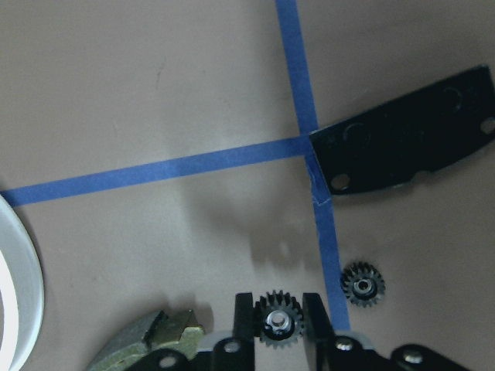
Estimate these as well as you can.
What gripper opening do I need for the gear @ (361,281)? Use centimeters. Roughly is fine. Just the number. 2
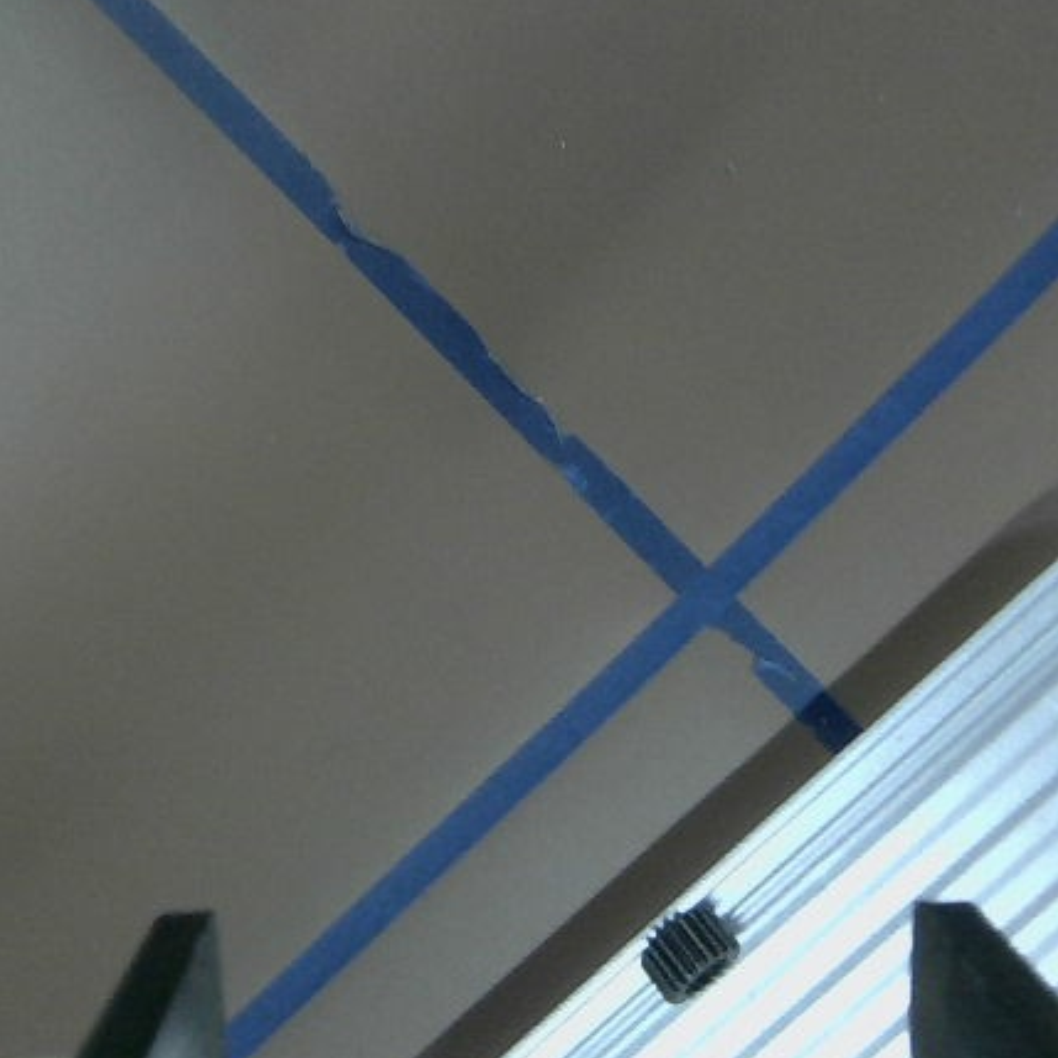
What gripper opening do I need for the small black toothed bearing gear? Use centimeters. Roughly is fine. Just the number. 2
